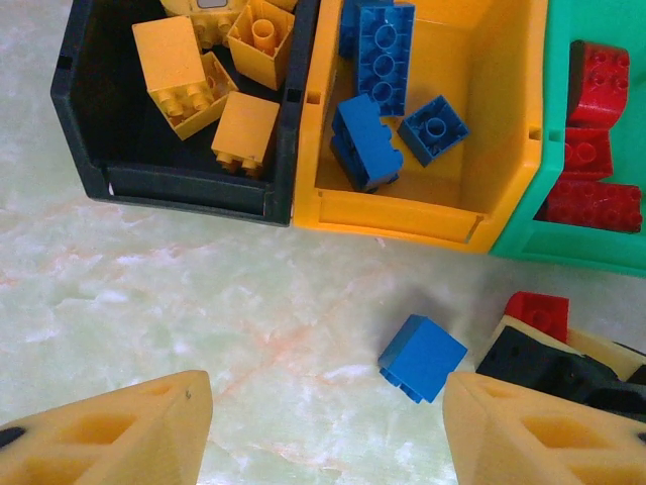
Input: Suppose someone rolled the red lego at pixel (543, 312) directly at the blue brick at pixel (385, 25). Would it head toward the right or left of the photo? Format: JSON
Output: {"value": "left"}
Input: Is the blue lego at pixel (434, 128) the wrong answer to 'which is more to the right in this image, the blue lego at pixel (434, 128) or the red lego at pixel (543, 312)?'
Format: JSON
Output: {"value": "yes"}
Input: If the picture were flipped upside down, would the blue brick at pixel (385, 25) be above the red lego at pixel (543, 312)? Format: JSON
Output: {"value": "no"}
Input: In top-left-origin pixel coordinates, would checking whether the y of the blue brick at pixel (385, 25) is below the y of the blue lego at pixel (434, 128) numerically return true? Format: JSON
Output: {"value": "yes"}
